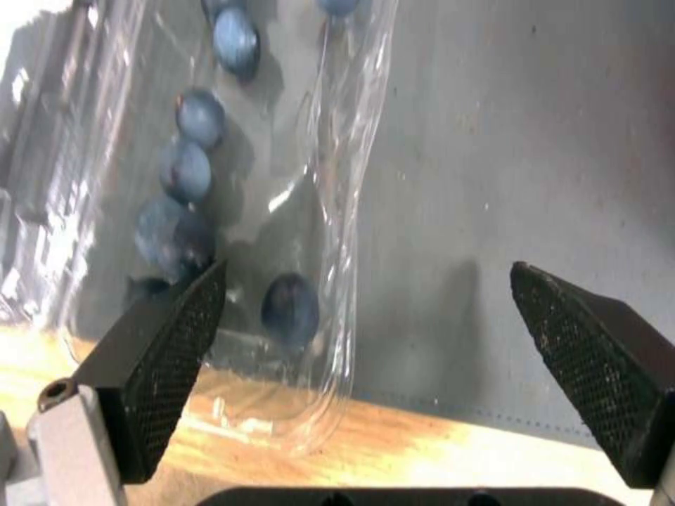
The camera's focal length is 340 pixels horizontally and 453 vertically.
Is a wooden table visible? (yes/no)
Yes.
